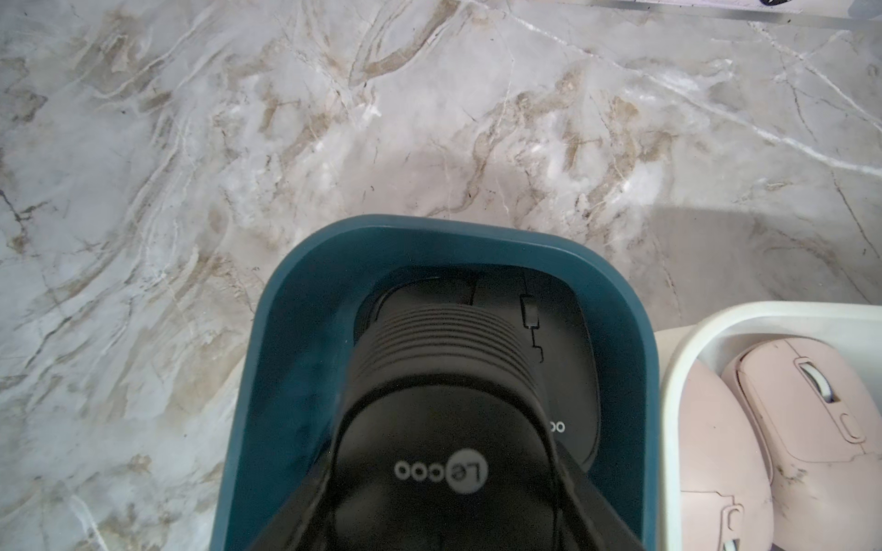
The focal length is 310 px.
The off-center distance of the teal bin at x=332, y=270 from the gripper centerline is 4.9 centimetres left.
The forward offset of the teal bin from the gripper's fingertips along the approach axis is 7.3 centimetres.
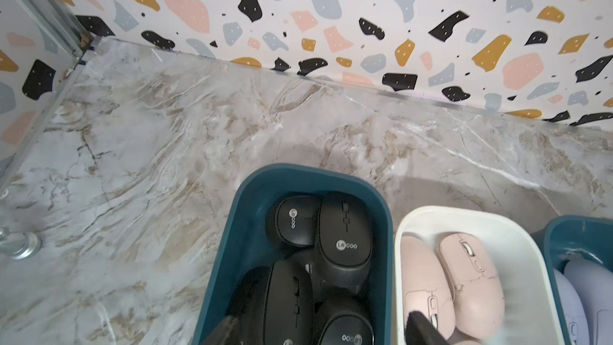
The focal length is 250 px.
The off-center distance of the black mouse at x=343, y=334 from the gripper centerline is 2.2 centimetres right.
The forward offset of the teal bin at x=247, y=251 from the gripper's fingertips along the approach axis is 16.3 centimetres.
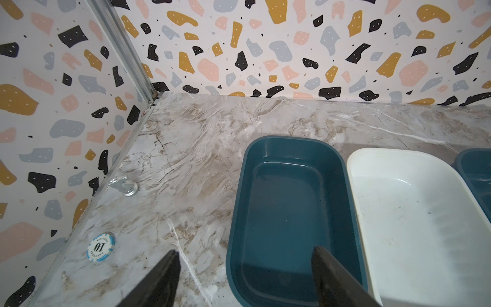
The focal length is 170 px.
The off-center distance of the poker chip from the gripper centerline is 23.4 centimetres left.
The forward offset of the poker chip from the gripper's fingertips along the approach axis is 13.1 centimetres.
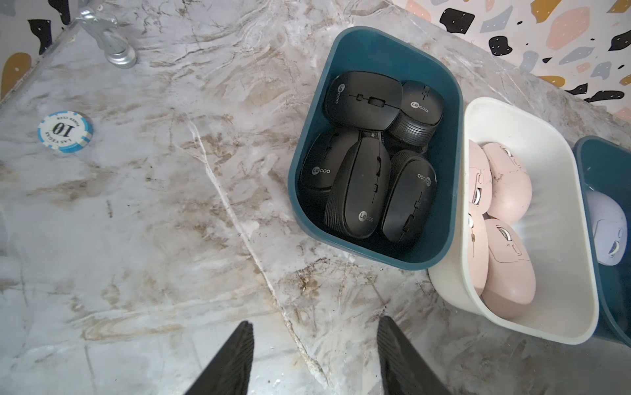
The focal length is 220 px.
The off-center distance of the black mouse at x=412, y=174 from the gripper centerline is 10.2 centimetres right.
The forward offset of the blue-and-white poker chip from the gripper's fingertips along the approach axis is 16.2 centimetres.
